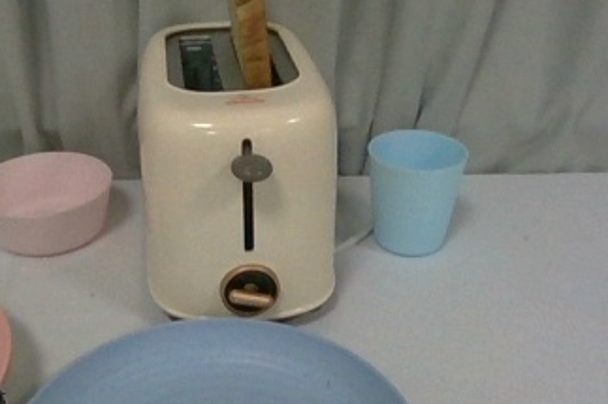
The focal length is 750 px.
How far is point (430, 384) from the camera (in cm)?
47.7
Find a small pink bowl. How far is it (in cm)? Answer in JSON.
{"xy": [51, 192], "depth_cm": 67.4}
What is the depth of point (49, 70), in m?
0.661
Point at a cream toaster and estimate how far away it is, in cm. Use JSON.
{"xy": [240, 160], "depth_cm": 44.5}
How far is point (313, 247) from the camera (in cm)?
50.1
